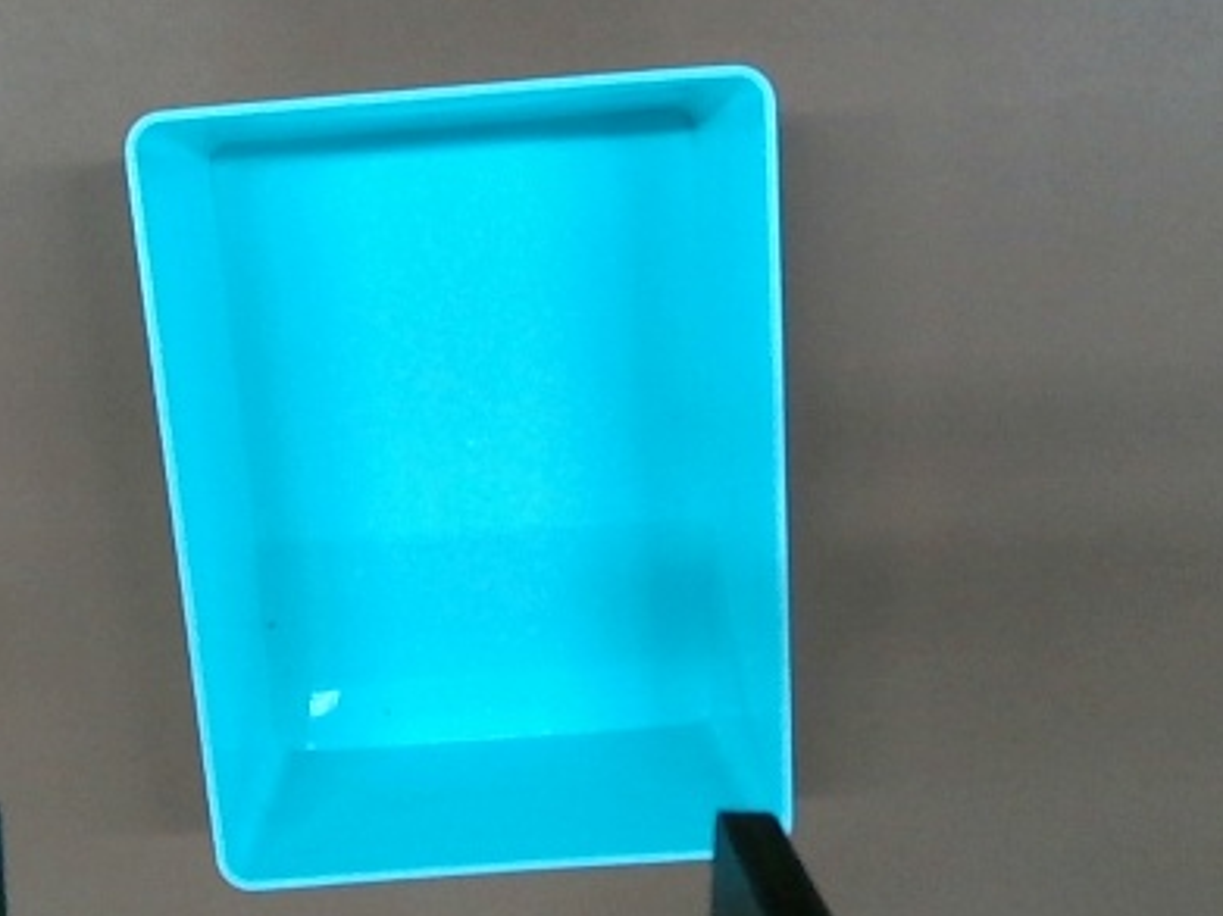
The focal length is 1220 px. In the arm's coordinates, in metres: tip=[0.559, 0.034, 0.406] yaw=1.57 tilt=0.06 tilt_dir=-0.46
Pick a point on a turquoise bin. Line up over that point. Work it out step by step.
Turquoise bin: at (464, 326)
Going straight down, the gripper lands at: (438, 381)
Offset right in the image ≈ 0.012 m
Offset up in the image ≈ 0.026 m
Image right, in the arm's axes = (cos(yaw), sin(yaw)) = (cos(1.57), sin(1.57)) = (0.001, 1.000)
Image up, in the arm's axes = (-sin(yaw), cos(yaw)) = (-1.000, 0.001)
Move = offset right · image right + offset up · image up = 0.012 · (0.001, 1.000) + 0.026 · (-1.000, 0.001) = (-0.026, 0.012) m
Target = tip + move = (0.559, 0.034) + (-0.026, 0.012) = (0.533, 0.046) m
Distance to move = √((-0.026)² + 0.012²) = 0.029 m
Lined up to begin with (within 0.02 m)? 0.029 ≥ 0.02, so no
